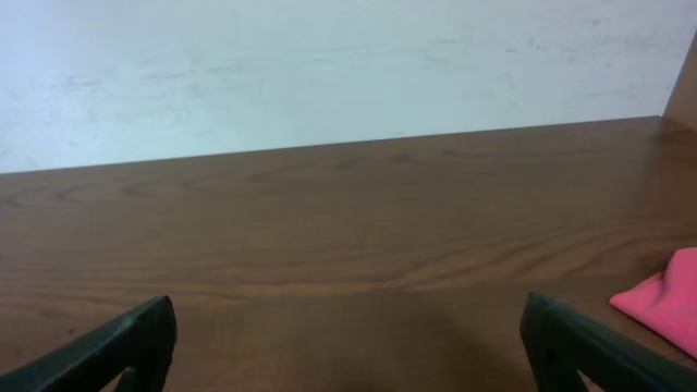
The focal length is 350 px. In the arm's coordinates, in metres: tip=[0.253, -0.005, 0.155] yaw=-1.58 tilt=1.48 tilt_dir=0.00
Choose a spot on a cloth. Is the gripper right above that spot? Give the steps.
Cloth: pixel (659, 303)
Where the gripper would land: below the picture
Offset right in the picture ~ 0.217 m
Offset up in the picture ~ 0.124 m
Picture right, in the arm's axes = (cos(yaw), sin(yaw)) = (cos(-1.58), sin(-1.58)) = (-0.009, -1.000)
Picture up, in the arm's axes = (-sin(yaw), cos(yaw)) = (1.000, -0.009)
Move = offset right * picture right + offset up * picture up = 0.217 * (-0.009, -1.000) + 0.124 * (1.000, -0.009) = (0.122, -0.218) m
Target = tip + move = (0.253, -0.005) + (0.122, -0.218) = (0.375, -0.223) m
Length of the move = sqrt(0.122**2 + (-0.218)**2) = 0.250 m
Lined up (within 0.02 m)? 0.250 >= 0.02, so no
